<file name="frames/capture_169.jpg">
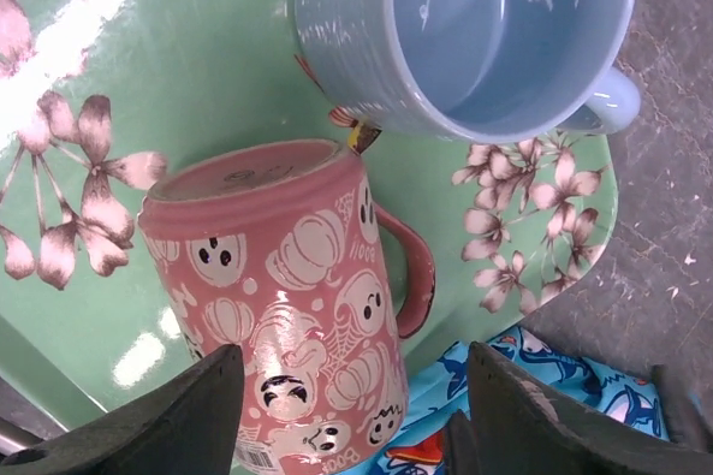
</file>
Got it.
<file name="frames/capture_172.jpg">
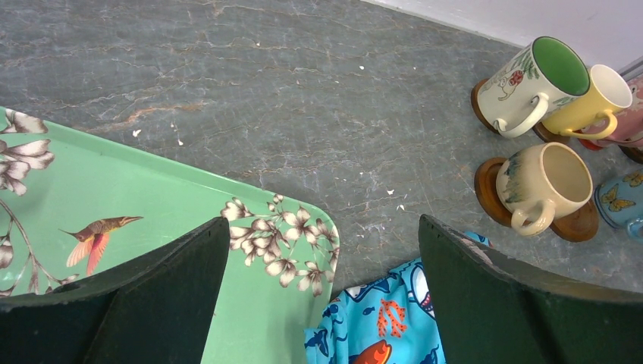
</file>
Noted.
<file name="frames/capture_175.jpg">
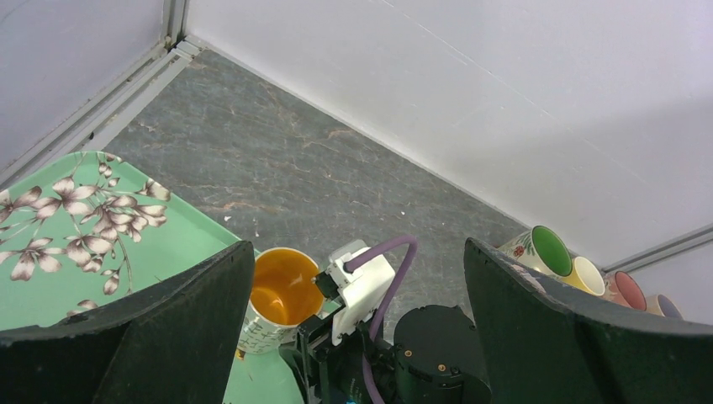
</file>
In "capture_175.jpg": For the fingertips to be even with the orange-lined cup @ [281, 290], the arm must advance 12.9 cm.
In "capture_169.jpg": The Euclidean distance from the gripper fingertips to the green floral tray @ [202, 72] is 14.0 cm.
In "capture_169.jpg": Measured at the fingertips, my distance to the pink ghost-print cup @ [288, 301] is 3.4 cm.
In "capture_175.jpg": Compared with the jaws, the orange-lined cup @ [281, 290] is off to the left.
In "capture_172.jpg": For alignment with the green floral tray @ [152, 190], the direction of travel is left.
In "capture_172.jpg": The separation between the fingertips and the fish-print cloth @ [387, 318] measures 24.4 cm.
